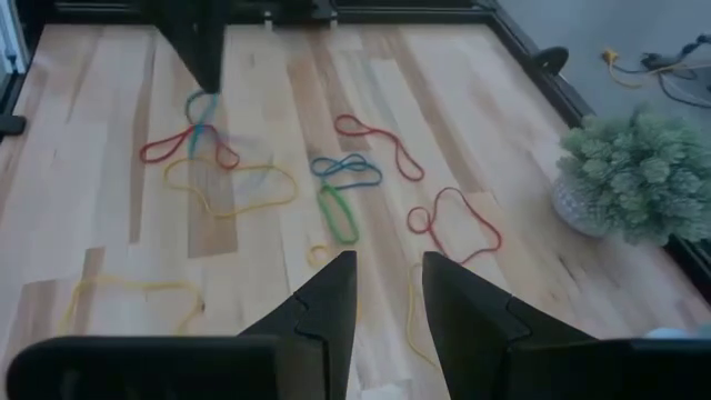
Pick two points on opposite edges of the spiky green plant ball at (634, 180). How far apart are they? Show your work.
Real span ≈ 13.2 cm
Edges: (634, 113), (634, 242)
Apparent span = 242 − 113 = 129 px
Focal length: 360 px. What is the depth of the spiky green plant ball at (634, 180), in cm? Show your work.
Depth = focal length × real span / apparent span = 360 × 13.2 / 129 = 36.8 cm
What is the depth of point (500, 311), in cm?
6.8
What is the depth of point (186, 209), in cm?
37.1
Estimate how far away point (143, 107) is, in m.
0.442
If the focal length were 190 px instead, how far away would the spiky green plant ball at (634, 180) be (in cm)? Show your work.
Depth = focal length × real span / apparent span = 190 × 13.2 / 129 = 19.4 cm
